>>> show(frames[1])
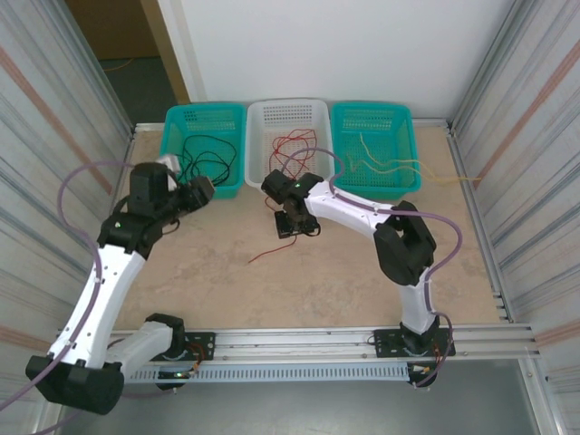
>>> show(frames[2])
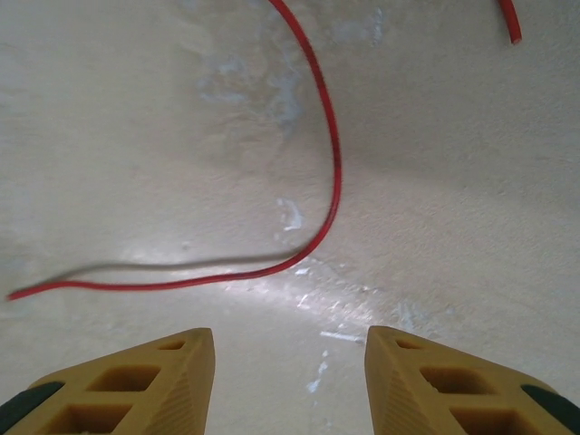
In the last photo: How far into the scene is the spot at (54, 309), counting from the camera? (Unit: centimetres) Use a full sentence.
By my estimate, the spot at (54, 309) is 17.3 centimeters from the camera.

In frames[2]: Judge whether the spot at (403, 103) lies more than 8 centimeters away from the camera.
Yes.

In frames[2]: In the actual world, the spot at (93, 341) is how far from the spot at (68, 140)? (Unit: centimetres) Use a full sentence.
The spot at (93, 341) and the spot at (68, 140) sit about 9.9 centimeters from each other.

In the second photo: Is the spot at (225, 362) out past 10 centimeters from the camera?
Yes.

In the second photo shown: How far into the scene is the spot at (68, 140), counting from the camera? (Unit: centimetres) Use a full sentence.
The distance between the lens and the spot at (68, 140) is 14.9 centimeters.

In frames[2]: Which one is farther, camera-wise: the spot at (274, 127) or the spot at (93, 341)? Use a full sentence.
Comparing the spot at (274, 127) with the spot at (93, 341), the object at greater depth is the spot at (93, 341).

